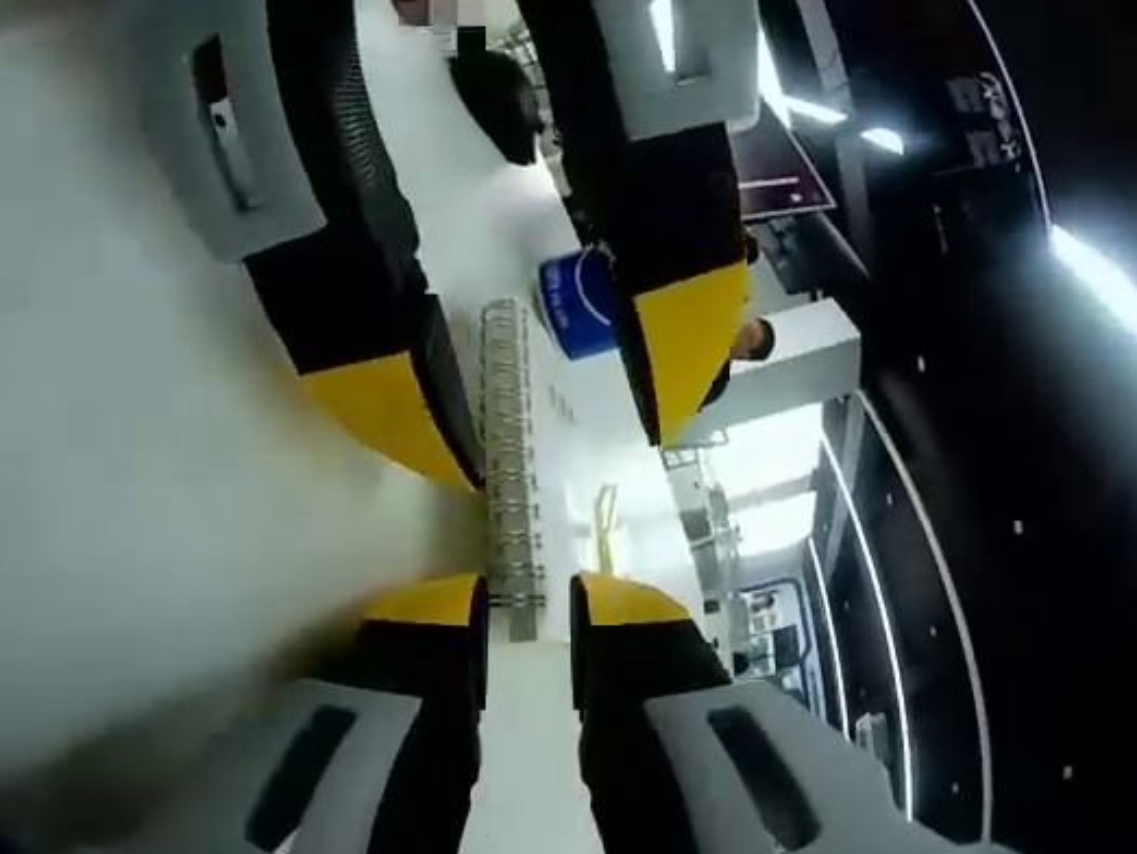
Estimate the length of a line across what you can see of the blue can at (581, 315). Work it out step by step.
Physical size ~ 5.8 cm
Edges: (568, 254), (591, 356)
Size in the image = sqrt((591 - 568)**2 + (356 - 254)**2) = 105 px
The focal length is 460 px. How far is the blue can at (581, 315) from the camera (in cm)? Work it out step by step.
Distance = focal length * physical size / size in the image = 460 * 5.8 / 105 = 25.4 cm
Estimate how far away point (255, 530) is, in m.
0.068
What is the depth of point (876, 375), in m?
3.227
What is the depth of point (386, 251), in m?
0.062
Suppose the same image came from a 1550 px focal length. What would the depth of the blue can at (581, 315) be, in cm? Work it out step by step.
Distance = focal length * physical size / size in the image = 1550 * 5.8 / 105 = 85.6 cm
